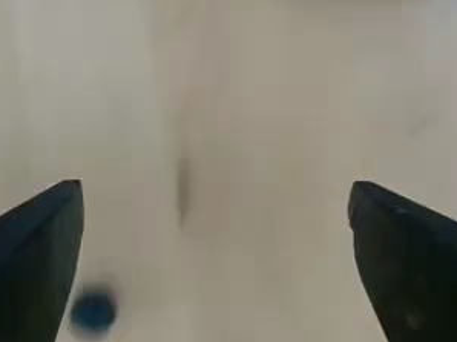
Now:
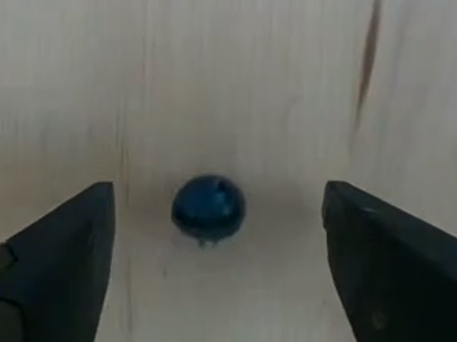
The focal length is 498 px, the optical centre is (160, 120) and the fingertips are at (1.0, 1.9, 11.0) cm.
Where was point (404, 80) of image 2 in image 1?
[213, 200]
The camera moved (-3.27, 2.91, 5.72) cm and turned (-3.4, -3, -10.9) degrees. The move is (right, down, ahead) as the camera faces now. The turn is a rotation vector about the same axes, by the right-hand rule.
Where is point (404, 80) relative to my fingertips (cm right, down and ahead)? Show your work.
Same point in image 1: (213, 200)
Lens distortion: small
Corrected for the turn = (213, 200) rotated by (3.4, 3, 10.9) degrees = (226, 182)
Disparity in x = 226 - 404 = -178 px
Pixels from centre = 226 - 160 = 66 px
Depth = (focal length * move right - pixels from centre * move ahead) / disparity = (498 * (-3.27) - 66 * 5.72) / (-178) = (-1628.46 - 377.52) / (-178) = -2005.98 / (-178) = 11.3 cm
Right of the camera = (x - centre x) * depth / focal length = (404 - 160) * 11.3 / 498 = 5.5 cm
Down from the camera = (y - centre y) * depth / focal length = (80 - 120) * 11.3 / 498 = -0.9 cm
Offset = (right, down, depth) - fingertips = (5.5, -0.9, 11.3) - (1.0, 1.9, 11.0) = (4.5, -2.8, 0.3) cm
Between the fingers? no
